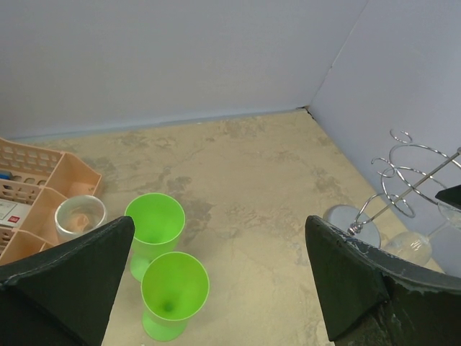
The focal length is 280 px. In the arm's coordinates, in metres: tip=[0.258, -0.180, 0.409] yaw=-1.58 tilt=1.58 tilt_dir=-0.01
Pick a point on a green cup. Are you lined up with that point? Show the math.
Green cup: at (157, 214)
Where the gripper would land if lowered straight down: below the image
Offset right in the image: about -0.047 m
Offset up in the image: about 0.173 m
Image right, in the arm's axes = (cos(yaw), sin(yaw)) = (cos(-1.58), sin(-1.58)) = (-0.009, -1.000)
Image up, in the arm's axes = (-sin(yaw), cos(yaw)) = (1.000, -0.009)
Move = offset right * image right + offset up * image up = -0.047 * (-0.009, -1.000) + 0.173 * (1.000, -0.009) = (0.173, 0.045) m
New position = tip + move = (0.258, -0.180) + (0.173, 0.045) = (0.431, -0.135) m
Length of the move = sqrt(0.173^2 + 0.045^2) = 0.179 m
Lined up (within 0.02 m)? 0.179 >= 0.02, so no
